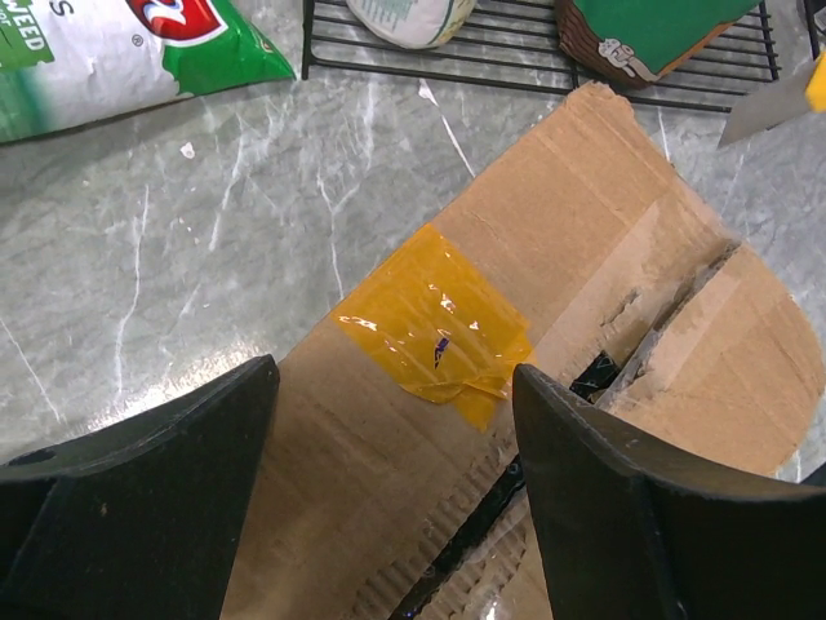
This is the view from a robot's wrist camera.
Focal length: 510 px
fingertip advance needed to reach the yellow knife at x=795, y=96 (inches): 4
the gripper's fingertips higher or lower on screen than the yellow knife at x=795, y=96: lower
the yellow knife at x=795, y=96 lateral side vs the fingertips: right
